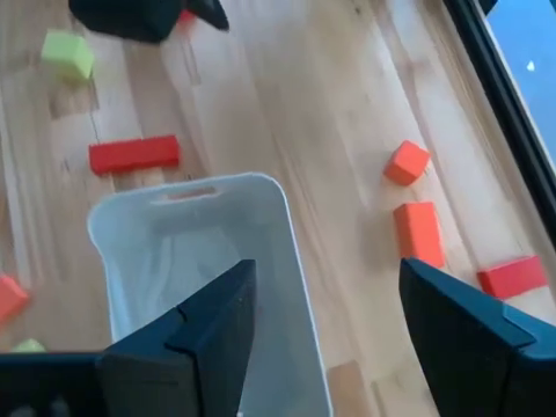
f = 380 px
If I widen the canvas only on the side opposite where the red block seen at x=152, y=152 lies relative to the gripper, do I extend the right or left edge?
right
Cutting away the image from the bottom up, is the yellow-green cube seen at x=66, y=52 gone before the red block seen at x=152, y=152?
no
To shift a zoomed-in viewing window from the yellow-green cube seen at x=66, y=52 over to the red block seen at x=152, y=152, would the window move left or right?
right
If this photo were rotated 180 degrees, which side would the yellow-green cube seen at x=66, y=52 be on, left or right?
right
